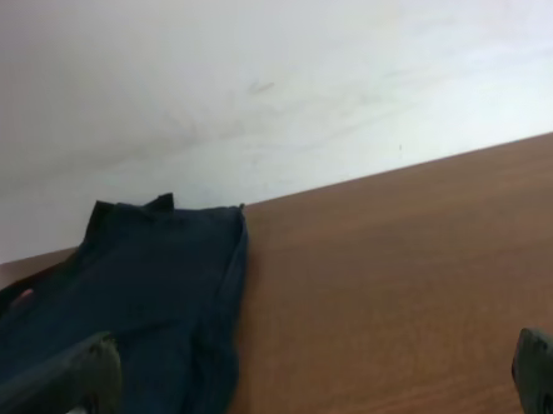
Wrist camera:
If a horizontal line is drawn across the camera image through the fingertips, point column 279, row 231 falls above it.
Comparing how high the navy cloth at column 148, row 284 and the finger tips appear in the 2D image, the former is higher.
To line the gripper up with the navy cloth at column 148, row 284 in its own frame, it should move 17.0 cm to the left and 17.3 cm down.
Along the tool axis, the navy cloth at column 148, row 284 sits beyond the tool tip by 25.7 cm.
